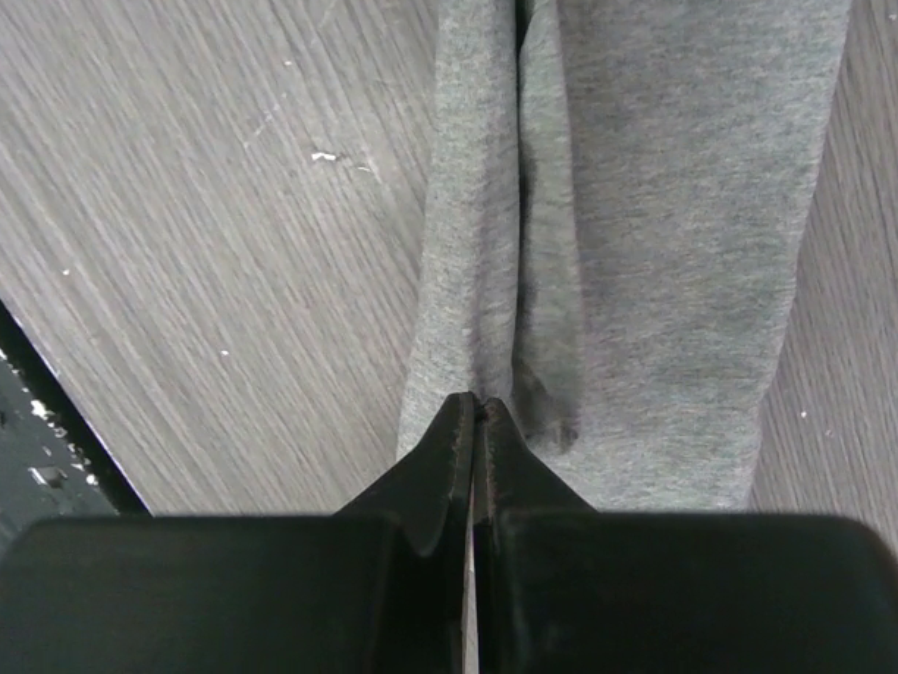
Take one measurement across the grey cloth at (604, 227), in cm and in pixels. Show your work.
Real size ≈ 10.6 cm
Edge pixels: (425, 211), (796, 245)
Size in the image = √((796 - 425)² + (245 - 211)²) = 373 px
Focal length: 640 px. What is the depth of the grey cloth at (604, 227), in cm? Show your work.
Depth = focal length × real size / size in the image = 640 × 10.6 / 373 = 18.2 cm
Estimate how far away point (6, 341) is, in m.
0.205
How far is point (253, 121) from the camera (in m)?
0.178
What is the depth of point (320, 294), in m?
0.197
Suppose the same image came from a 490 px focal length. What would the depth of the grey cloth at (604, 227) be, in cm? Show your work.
Depth = focal length × real size / size in the image = 490 × 10.6 / 373 = 13.9 cm
